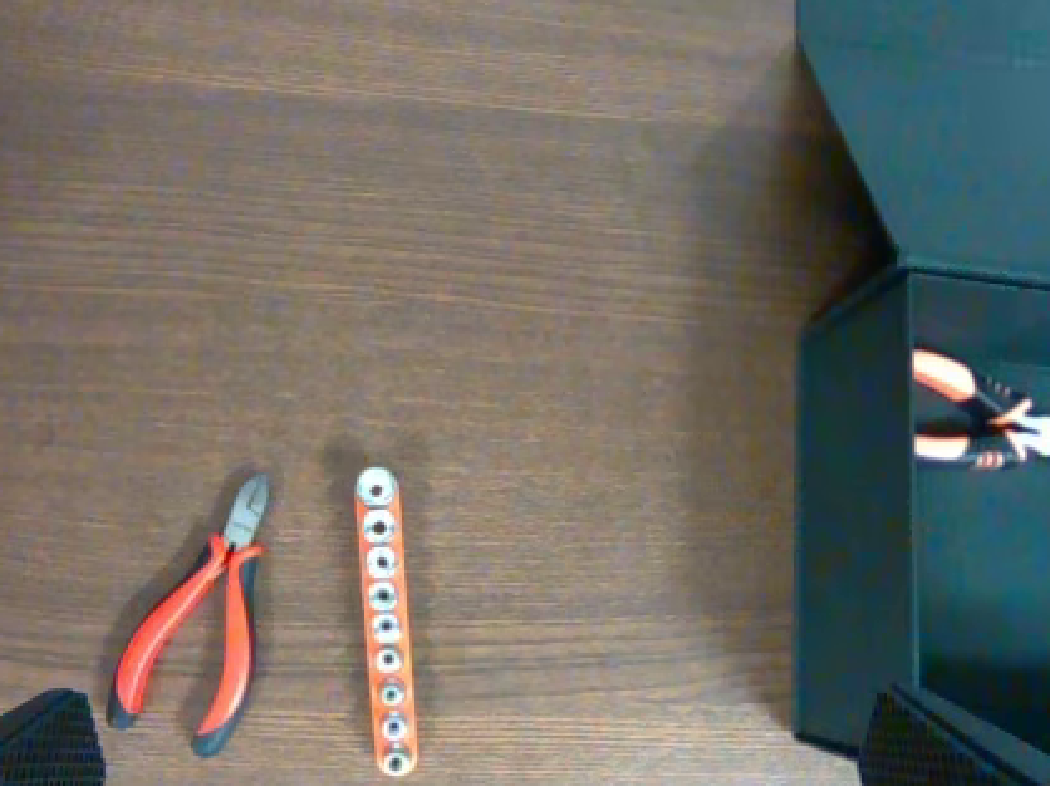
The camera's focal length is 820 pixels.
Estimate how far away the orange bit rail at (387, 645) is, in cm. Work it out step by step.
Actual span ~ 12.1 cm
Edges: (375, 467), (397, 776)
Apparent span = sqrt((397 - 375)**2 + (776 - 467)**2) = 310 px
Distance from the camera = focal length * actual span / apparent span = 820 * 12.1 / 310 = 32.0 cm
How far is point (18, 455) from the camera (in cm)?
34.0
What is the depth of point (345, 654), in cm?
33.4
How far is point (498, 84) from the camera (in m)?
0.40
